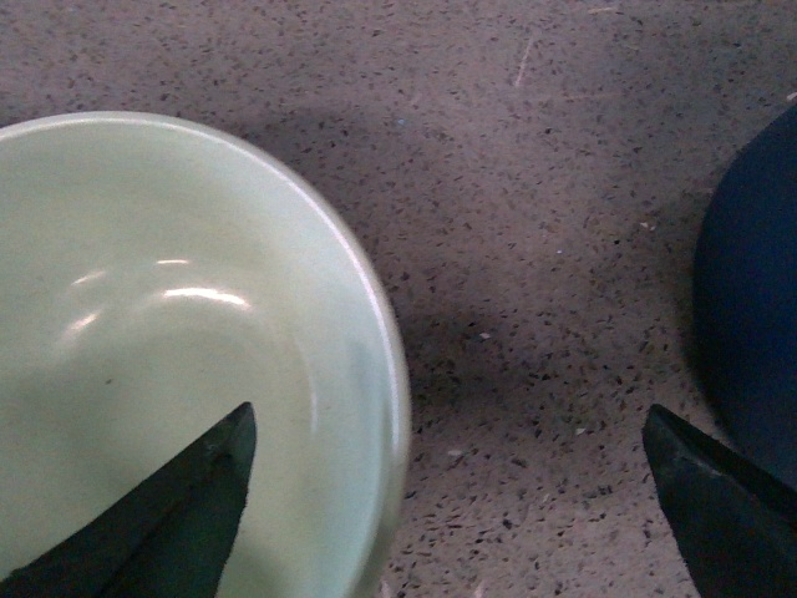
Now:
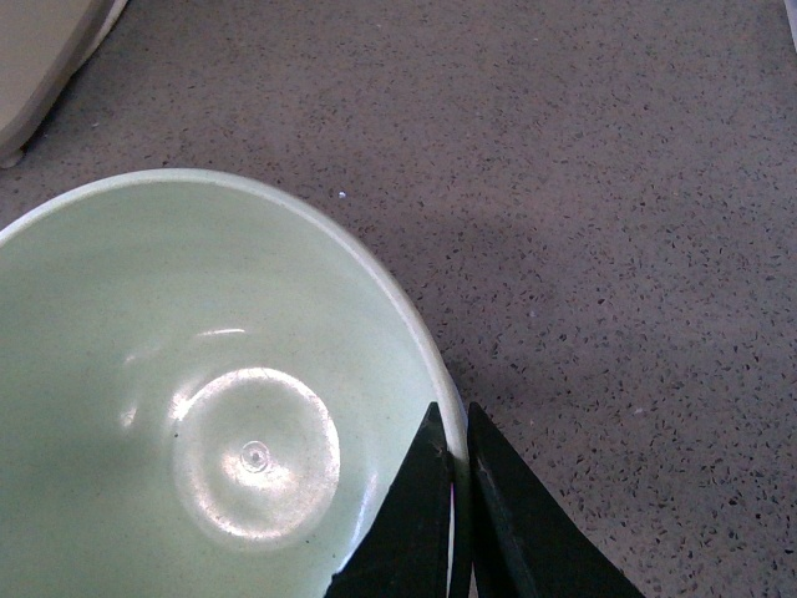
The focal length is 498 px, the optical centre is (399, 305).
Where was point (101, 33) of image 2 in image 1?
out of view
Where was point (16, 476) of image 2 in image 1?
out of view
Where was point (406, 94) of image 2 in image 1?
out of view
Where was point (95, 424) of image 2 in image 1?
out of view
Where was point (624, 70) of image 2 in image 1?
out of view
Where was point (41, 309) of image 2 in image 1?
out of view
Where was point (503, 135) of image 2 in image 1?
out of view
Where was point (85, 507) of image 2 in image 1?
out of view
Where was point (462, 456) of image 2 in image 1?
on the gripper
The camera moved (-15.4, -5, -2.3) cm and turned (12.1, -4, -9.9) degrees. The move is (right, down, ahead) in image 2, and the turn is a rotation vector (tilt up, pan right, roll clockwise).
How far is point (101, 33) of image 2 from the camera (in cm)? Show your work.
Same point in image 1: out of view, so can't triangulate
Depth by eye ≈ 27.3 cm
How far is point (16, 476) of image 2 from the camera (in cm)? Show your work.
Same point in image 1: out of view, so can't triangulate
Depth by eye ≈ 12.8 cm
